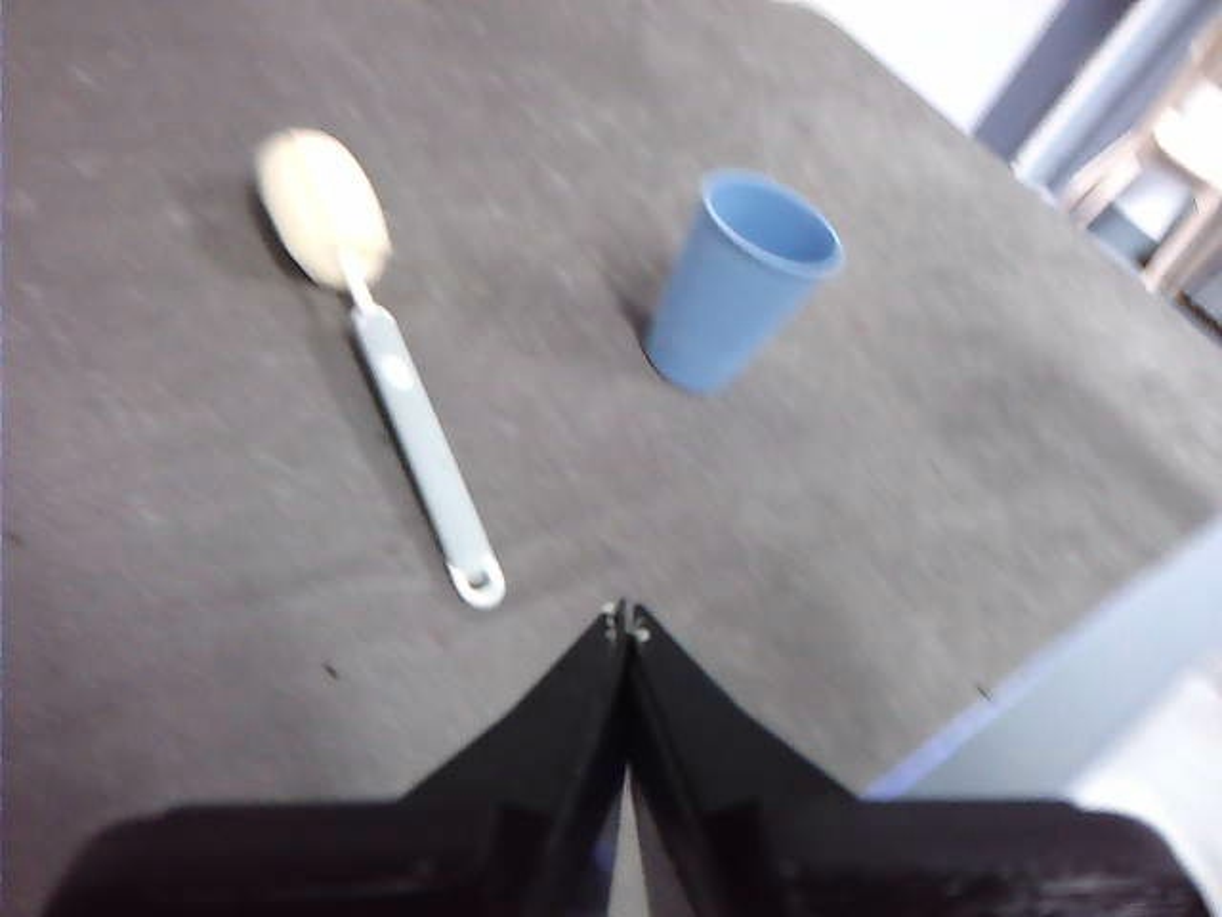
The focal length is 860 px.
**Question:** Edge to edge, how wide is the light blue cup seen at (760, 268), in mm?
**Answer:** 69 millimetres

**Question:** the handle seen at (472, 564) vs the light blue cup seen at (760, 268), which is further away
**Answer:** the light blue cup

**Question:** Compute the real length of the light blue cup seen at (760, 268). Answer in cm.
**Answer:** 12.5 centimetres

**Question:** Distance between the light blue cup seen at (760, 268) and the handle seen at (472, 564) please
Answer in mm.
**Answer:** 213 millimetres

